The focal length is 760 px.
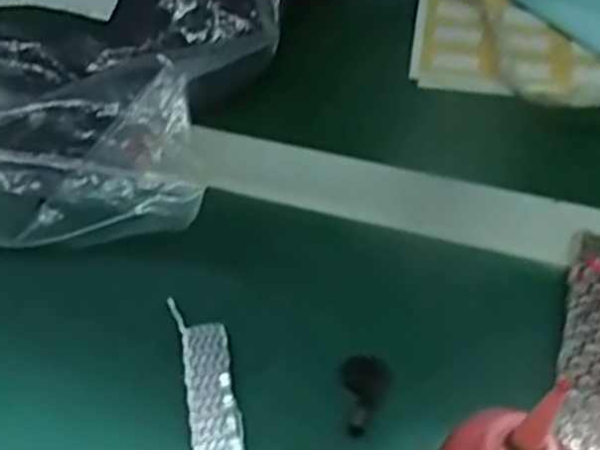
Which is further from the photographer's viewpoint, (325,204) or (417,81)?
(417,81)

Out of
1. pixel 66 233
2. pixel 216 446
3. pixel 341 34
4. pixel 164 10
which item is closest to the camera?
pixel 216 446

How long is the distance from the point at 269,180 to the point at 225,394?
0.467 feet

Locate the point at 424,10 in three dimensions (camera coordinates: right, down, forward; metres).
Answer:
(0.100, -0.173, 0.625)

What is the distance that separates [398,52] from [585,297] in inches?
10.91

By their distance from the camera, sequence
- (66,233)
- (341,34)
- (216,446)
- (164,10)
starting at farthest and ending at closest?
(341,34) → (164,10) → (66,233) → (216,446)

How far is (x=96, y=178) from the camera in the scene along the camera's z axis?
439 mm

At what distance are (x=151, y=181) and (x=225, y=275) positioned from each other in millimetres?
72

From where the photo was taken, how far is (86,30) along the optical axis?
531mm

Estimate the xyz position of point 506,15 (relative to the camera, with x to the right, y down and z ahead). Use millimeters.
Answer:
(163, -166, 615)

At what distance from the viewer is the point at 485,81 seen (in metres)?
0.589

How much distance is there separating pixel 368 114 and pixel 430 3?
3.99 inches

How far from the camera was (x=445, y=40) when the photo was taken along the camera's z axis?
1.980 ft

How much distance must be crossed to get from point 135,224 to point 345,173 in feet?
0.477

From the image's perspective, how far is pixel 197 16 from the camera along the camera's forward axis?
548 mm

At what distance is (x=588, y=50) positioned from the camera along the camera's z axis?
60.5 centimetres

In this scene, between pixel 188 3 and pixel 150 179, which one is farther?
pixel 188 3

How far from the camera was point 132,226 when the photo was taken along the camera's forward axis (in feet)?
1.549

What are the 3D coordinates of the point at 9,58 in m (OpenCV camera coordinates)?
(-0.206, -0.118, 0.537)

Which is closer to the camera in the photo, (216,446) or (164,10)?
(216,446)

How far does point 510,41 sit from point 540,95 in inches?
3.22

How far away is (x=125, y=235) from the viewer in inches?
18.66

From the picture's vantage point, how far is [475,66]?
0.594 meters
